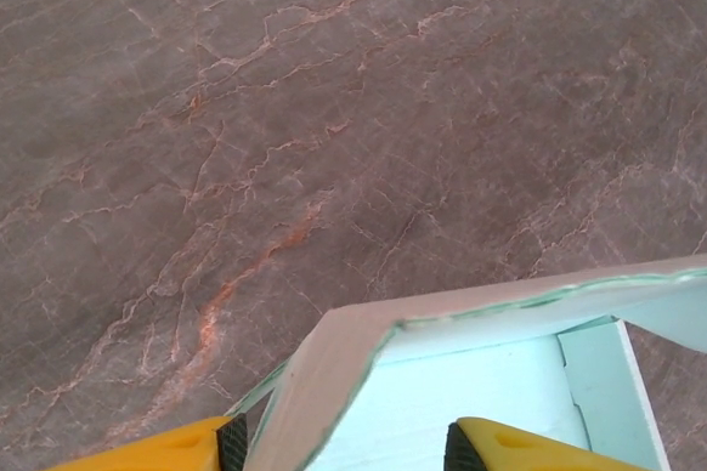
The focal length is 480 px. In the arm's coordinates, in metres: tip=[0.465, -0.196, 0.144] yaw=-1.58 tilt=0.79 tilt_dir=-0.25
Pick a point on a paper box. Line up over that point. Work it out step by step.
Paper box: at (532, 355)
Going straight down, the gripper lands at: (285, 424)
Gap right in the picture: about 0.125 m
Gap up in the picture: about 0.032 m
Picture right, in the arm's axes = (cos(yaw), sin(yaw)) = (cos(-1.58), sin(-1.58)) = (-0.009, -1.000)
Picture up, in the arm's axes = (-sin(yaw), cos(yaw)) = (1.000, -0.009)
Move = gap right * picture right + gap up * picture up = 0.125 * (-0.009, -1.000) + 0.032 * (1.000, -0.009) = (0.031, -0.125) m
New position = tip + move = (0.465, -0.196) + (0.031, -0.125) = (0.496, -0.321) m
Distance to move = sqrt(0.031^2 + (-0.125)^2) = 0.129 m
Lined up before the move (within 0.02 m)? 0.129 >= 0.02, so no
